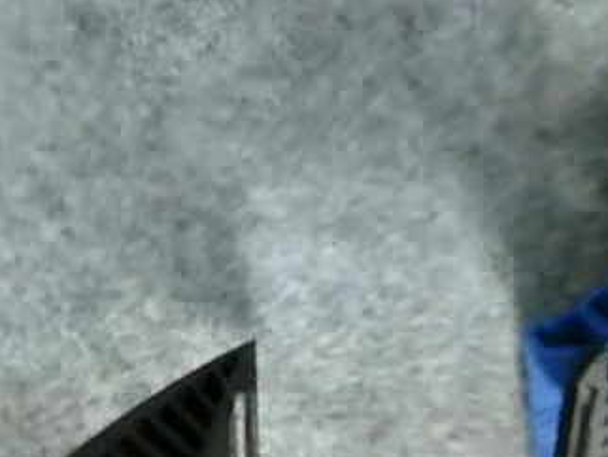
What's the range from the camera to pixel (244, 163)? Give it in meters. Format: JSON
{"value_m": 0.122}
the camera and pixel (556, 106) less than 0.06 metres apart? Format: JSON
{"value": false}
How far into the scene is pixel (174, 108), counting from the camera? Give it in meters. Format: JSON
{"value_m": 0.120}
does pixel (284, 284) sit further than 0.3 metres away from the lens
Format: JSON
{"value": false}
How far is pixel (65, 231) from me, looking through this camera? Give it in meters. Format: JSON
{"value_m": 0.122}
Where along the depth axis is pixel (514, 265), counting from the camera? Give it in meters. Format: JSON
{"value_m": 0.129}
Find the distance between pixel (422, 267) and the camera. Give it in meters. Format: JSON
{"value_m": 0.128}
